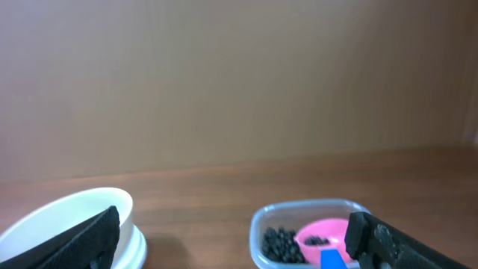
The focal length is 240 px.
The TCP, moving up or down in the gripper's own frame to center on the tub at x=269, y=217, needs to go 18.3 cm down.
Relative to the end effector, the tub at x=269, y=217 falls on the right.
